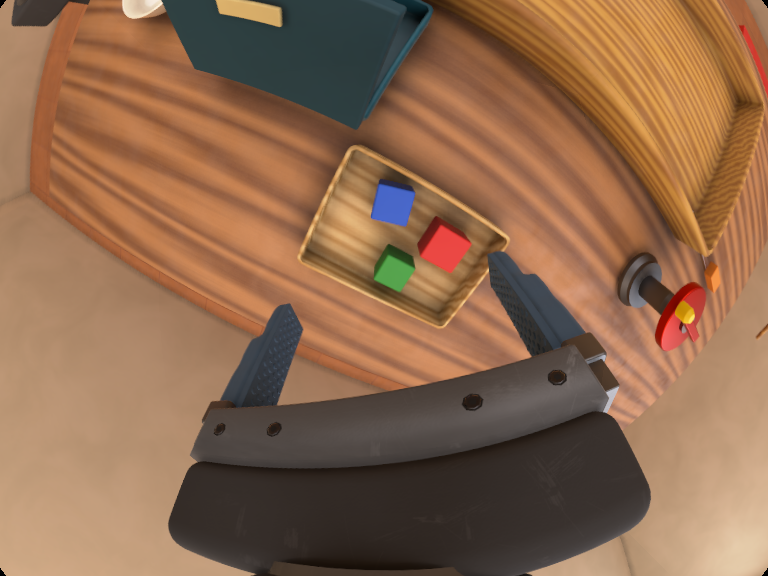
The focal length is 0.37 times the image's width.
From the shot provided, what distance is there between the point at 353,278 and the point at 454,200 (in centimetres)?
13.3

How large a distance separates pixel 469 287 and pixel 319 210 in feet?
0.57

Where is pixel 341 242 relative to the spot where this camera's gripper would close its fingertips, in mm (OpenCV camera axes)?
(-48, -52, 147)

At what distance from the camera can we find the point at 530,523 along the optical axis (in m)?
0.03

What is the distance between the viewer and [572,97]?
0.20m

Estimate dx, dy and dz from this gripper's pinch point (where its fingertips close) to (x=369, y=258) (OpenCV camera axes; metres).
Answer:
(-0.018, -0.036, 0.156)

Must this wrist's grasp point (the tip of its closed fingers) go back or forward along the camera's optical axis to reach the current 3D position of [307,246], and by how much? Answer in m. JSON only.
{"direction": "forward", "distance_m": 0.144}

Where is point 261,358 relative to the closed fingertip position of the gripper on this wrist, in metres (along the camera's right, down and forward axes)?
(-0.057, 0.028, -0.037)

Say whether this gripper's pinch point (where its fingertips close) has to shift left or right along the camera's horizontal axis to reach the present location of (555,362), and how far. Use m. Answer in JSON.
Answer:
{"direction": "right", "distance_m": 0.039}

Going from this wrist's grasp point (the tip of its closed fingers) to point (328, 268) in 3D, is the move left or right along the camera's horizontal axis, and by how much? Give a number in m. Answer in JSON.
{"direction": "left", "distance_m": 0.061}

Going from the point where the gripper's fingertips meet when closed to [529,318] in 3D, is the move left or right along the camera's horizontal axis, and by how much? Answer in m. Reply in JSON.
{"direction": "right", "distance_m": 0.051}

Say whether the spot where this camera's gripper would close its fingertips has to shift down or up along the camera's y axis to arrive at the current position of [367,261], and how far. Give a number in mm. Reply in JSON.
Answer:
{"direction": "up", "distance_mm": 32}

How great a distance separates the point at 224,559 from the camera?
1.37 inches

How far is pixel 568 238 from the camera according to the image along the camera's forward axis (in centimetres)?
29.6

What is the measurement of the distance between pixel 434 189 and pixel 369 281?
12.7 centimetres

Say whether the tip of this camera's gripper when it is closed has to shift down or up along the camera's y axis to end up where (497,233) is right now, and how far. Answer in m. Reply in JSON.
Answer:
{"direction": "up", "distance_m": 0.062}

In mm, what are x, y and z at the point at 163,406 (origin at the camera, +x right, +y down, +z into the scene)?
(-827, 444, 786)

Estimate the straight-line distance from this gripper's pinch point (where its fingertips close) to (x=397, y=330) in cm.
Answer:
21.7

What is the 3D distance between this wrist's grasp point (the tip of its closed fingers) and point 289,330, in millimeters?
58

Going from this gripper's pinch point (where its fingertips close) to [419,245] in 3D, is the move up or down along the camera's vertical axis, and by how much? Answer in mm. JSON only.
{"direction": "up", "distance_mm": 47}
